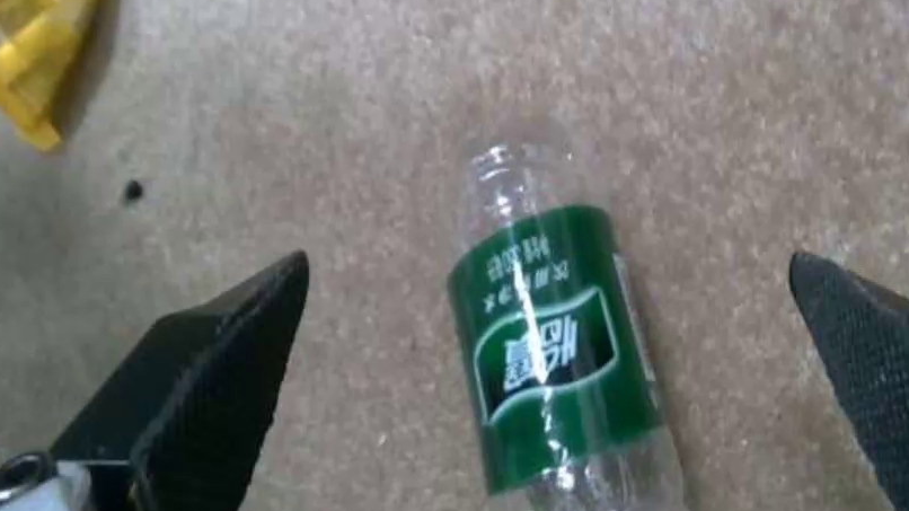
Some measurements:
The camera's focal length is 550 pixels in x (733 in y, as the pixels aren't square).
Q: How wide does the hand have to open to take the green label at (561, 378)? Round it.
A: 5 cm
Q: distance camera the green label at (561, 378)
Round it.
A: 16 cm
